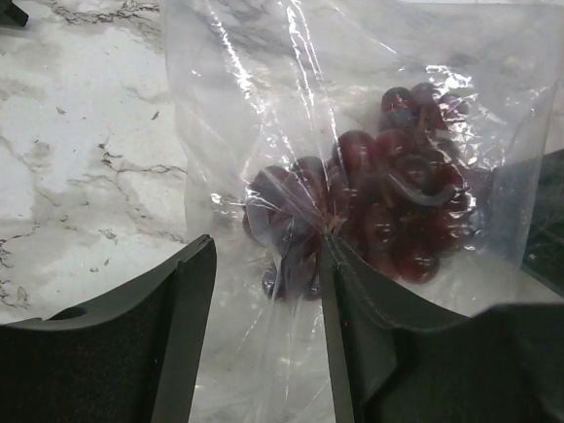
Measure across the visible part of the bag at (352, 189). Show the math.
Physical size: about 17.8 cm
Edges: (186, 189), (535, 189)
Size in pixels = 535 - 186 = 349 px
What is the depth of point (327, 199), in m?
0.180
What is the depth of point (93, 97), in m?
0.225
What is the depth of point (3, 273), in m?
0.204
